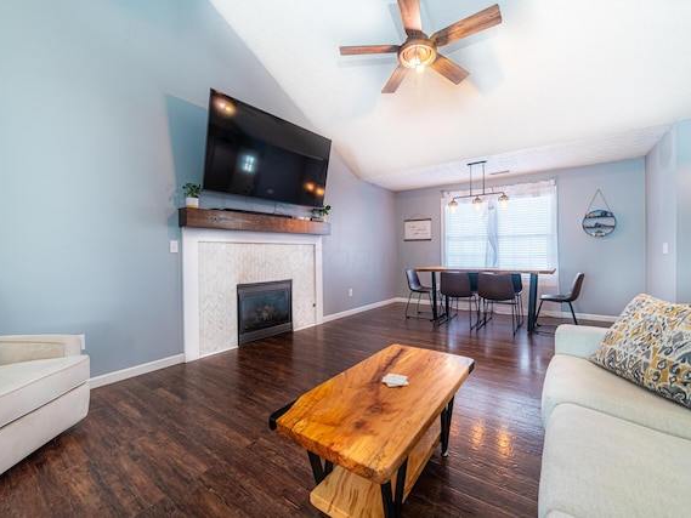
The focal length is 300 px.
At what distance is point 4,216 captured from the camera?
7.24ft

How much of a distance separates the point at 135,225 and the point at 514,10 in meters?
3.81

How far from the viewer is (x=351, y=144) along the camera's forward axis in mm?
4669

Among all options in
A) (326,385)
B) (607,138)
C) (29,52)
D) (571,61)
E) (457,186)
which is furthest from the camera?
(457,186)

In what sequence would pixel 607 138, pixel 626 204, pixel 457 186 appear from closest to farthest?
pixel 607 138 → pixel 626 204 → pixel 457 186

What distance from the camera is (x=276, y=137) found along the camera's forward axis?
3.58 m

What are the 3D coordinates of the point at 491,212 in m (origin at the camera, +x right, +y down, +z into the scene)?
(2.63, -0.83, 5.22)

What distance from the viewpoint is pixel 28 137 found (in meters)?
2.30

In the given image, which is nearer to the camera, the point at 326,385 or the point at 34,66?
the point at 326,385

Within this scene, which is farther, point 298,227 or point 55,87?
point 298,227

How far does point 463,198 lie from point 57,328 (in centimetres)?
558

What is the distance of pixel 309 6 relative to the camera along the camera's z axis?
3122 mm

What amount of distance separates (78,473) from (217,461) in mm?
665

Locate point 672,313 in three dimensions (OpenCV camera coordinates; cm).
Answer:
(153, 25, 131)

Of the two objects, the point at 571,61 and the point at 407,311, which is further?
the point at 407,311

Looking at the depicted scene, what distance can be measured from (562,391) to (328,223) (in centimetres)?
356

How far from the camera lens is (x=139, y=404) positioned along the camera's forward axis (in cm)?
224

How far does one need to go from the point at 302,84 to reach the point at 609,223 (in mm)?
4816

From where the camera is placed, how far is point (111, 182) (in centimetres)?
264

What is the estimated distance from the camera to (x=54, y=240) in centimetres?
239

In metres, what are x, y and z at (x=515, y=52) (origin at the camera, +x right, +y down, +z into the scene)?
(1.65, -2.00, 2.81)

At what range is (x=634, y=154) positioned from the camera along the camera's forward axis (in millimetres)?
3880

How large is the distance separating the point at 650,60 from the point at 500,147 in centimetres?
153
